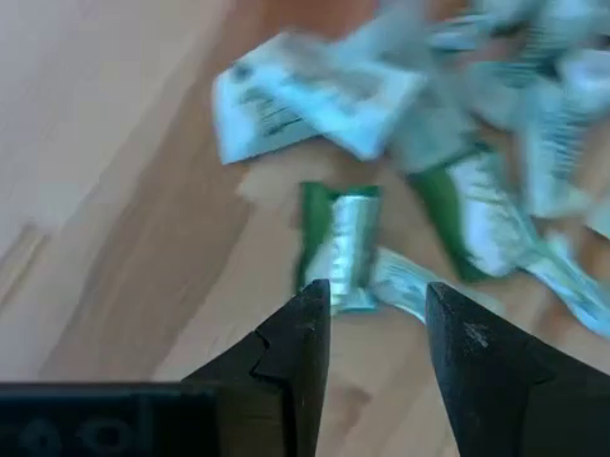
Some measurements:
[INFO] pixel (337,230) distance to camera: 15.4 centimetres
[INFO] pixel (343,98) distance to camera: 14.2 centimetres
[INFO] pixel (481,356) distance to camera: 7.2 centimetres
